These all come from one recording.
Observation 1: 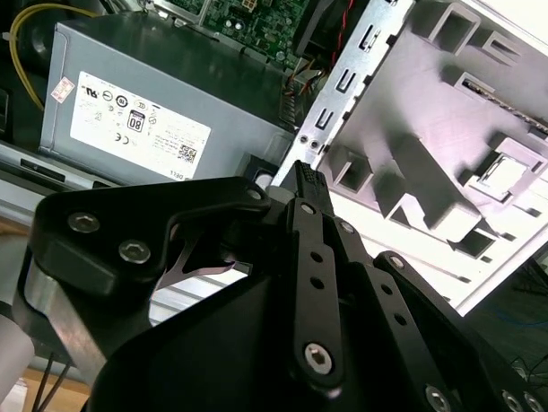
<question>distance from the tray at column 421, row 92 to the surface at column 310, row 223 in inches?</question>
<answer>11.3</answer>
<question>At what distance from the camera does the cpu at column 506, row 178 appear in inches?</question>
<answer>14.5</answer>
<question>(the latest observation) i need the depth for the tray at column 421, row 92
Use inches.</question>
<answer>13.4</answer>
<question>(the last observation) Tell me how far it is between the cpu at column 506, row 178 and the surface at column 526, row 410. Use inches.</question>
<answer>14.1</answer>
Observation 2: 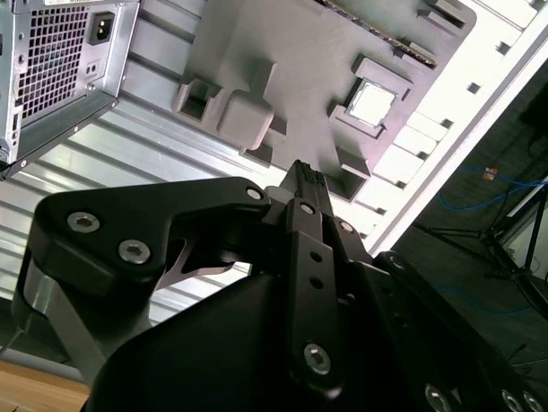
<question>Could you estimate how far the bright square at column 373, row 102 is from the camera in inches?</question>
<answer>13.2</answer>
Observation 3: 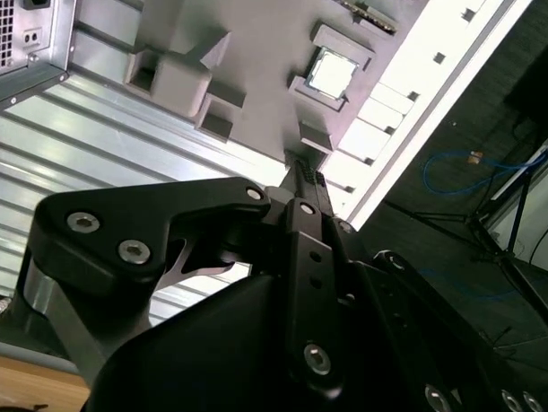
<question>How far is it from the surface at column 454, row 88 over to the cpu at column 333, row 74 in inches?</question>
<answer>4.9</answer>
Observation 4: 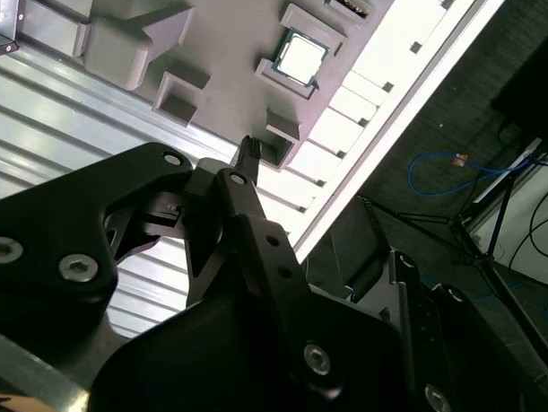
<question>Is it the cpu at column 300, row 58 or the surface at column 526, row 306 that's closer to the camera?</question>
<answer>cpu at column 300, row 58</answer>
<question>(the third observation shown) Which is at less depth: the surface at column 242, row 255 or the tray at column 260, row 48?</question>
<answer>surface at column 242, row 255</answer>
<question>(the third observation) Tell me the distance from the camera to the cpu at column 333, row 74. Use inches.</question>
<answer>12.6</answer>
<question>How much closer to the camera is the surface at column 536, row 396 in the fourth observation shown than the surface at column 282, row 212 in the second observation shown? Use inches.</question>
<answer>1.6</answer>
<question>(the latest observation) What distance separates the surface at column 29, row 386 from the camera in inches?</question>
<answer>2.0</answer>
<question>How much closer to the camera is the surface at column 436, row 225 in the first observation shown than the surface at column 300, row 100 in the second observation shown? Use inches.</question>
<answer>3.8</answer>
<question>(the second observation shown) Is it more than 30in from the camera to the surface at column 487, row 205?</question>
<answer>yes</answer>
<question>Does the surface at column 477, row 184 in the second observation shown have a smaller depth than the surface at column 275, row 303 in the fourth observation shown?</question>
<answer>no</answer>
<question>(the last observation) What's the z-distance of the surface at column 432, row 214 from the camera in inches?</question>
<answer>56.8</answer>
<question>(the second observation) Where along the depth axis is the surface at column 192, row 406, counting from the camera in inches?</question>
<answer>2.1</answer>
